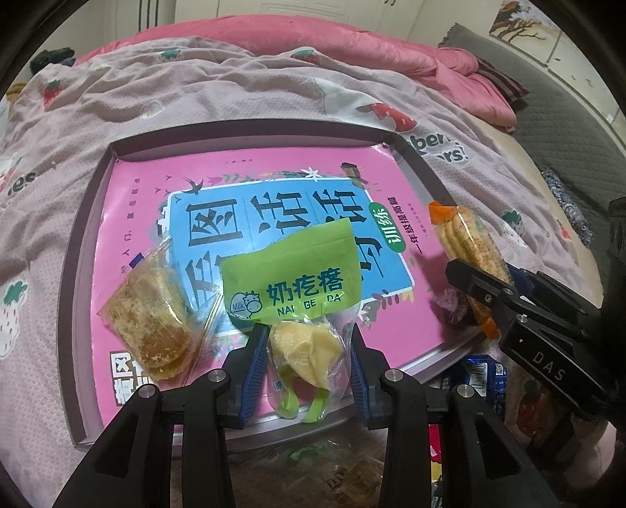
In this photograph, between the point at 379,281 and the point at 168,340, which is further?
the point at 379,281

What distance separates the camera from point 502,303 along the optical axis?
0.322 ft

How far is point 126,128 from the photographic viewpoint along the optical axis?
0.185 metres

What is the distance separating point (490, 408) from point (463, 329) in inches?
4.65

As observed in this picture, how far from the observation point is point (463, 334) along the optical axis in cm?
15.1

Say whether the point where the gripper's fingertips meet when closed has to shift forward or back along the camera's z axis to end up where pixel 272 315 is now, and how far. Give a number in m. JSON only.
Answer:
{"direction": "back", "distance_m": 0.020}

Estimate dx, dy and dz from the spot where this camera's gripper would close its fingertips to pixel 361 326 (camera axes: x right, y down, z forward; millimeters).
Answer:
(33, 1, 13)

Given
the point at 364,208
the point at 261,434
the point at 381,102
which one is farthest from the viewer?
the point at 381,102

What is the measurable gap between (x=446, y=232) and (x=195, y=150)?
215 mm

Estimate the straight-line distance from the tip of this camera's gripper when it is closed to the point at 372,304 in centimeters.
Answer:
4.9

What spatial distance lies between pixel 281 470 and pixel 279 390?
4.5 cm

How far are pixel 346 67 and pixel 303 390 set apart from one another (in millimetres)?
498

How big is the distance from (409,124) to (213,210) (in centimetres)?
27.6

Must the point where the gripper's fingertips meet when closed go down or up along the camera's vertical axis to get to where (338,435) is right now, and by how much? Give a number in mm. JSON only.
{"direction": "down", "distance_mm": 49}

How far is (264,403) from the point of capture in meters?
0.107

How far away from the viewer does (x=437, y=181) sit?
0.205 metres

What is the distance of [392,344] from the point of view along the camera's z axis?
14.2 cm

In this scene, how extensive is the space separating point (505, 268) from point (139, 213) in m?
0.268

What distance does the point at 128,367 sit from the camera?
0.097m

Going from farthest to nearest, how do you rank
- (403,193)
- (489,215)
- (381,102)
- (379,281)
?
1. (381,102)
2. (489,215)
3. (403,193)
4. (379,281)

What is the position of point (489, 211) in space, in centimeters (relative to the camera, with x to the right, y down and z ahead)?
(23.7, -7.3, 24.5)

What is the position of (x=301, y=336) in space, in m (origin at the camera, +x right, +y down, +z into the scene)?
(-0.003, 0.028, 0.097)

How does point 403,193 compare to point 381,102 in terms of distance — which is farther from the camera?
point 381,102

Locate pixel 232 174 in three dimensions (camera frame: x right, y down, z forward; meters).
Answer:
(-0.061, -0.076, 0.181)

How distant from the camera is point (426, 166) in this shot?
0.698ft

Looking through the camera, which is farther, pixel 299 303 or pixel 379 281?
pixel 379 281

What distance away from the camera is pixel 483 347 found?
155mm
